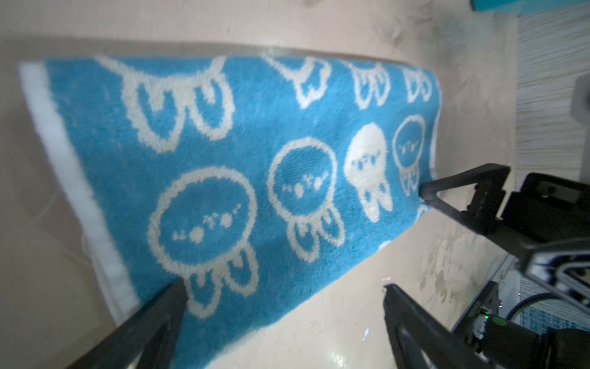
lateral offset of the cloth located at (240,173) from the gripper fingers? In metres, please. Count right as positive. -0.021
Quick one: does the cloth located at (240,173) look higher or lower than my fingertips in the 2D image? higher
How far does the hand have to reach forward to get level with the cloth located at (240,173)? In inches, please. 1.4
